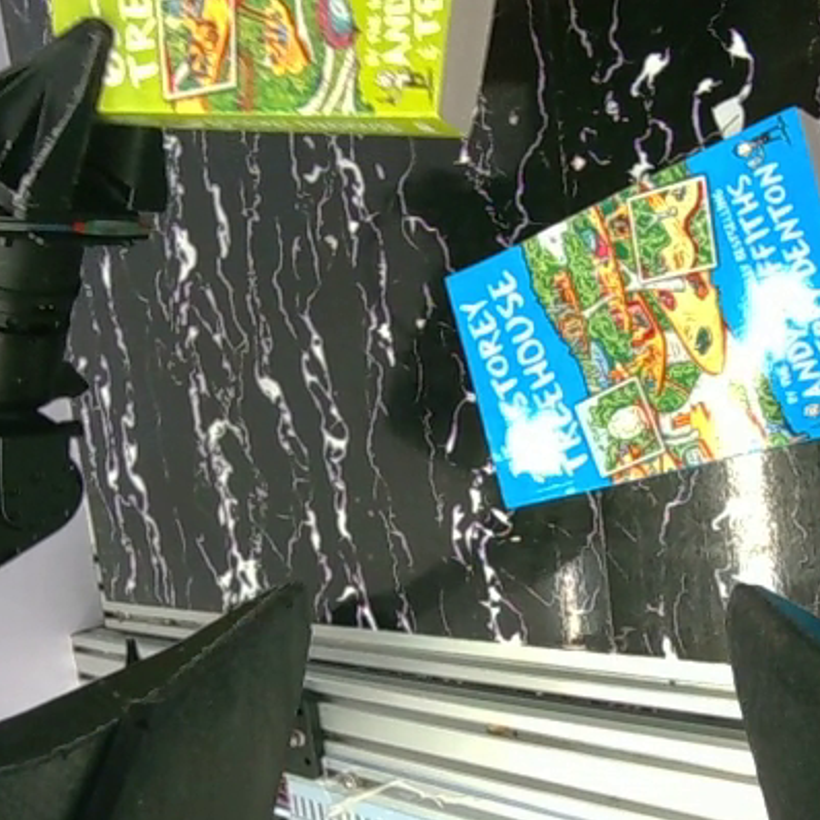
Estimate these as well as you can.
The gap from the gripper tips to the bright blue book is around 24 cm.
